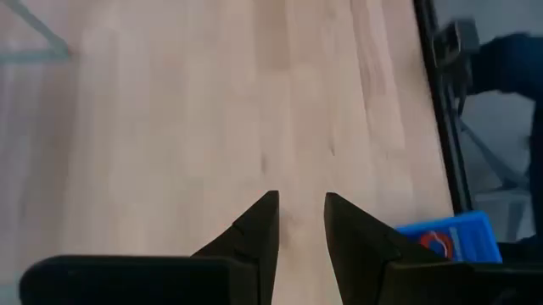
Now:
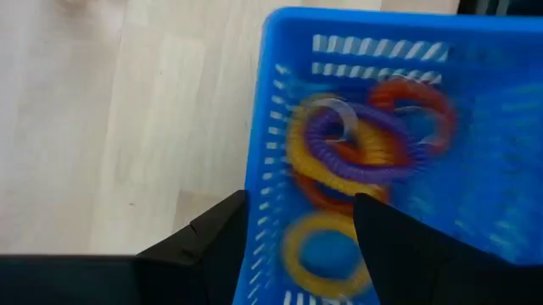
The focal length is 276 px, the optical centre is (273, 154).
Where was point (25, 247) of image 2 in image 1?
out of view
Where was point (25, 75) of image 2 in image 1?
hidden
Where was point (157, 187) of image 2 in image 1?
out of view
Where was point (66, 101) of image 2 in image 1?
[289, 283]
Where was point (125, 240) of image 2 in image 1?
out of view
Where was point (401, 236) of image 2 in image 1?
on the gripper
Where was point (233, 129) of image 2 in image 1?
hidden
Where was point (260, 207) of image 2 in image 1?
out of view
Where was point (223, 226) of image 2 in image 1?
on the gripper
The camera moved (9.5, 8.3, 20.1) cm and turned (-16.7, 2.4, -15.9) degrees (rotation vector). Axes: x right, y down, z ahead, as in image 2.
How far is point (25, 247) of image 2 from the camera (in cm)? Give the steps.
Same point in image 1: out of view, so can't triangulate
Depth by eye ≈ 15.9 cm
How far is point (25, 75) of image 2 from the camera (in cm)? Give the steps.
Same point in image 1: hidden, so can't triangulate
Depth by eye ≈ 15.3 cm
